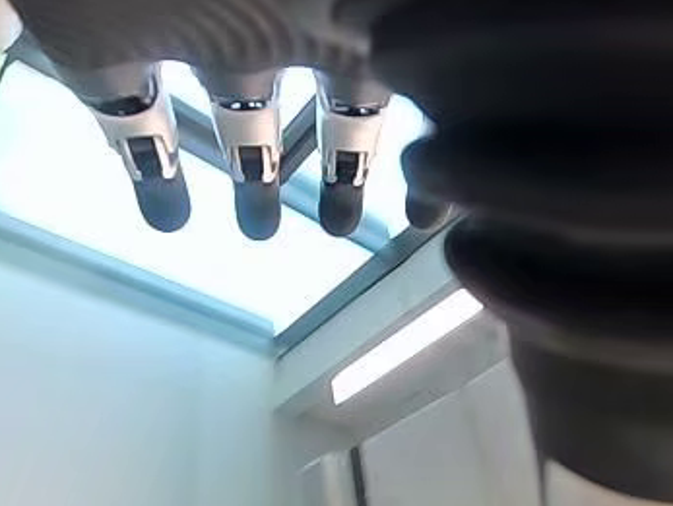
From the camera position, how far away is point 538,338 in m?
0.065

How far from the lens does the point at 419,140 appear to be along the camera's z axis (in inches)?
3.02

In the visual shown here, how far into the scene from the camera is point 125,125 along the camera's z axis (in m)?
0.140

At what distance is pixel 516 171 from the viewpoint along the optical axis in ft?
0.196

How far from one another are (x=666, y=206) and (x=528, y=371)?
0.095ft

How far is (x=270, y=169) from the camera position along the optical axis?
179 millimetres

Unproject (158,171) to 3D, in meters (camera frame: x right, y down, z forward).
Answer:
(-0.049, -0.023, 0.166)

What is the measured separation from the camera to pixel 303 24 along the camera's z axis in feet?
0.209

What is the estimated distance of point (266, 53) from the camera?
80mm

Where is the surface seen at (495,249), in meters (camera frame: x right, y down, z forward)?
(0.019, 0.000, 0.070)

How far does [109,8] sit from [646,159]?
67 millimetres

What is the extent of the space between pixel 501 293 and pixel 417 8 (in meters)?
0.032

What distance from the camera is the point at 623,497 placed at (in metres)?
0.073

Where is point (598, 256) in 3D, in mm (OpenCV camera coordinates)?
(28, 0, 60)

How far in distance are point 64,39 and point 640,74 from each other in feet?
0.246

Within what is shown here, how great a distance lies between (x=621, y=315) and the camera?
59 millimetres

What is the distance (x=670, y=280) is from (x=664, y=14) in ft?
0.086

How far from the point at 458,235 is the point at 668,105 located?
3.3 centimetres
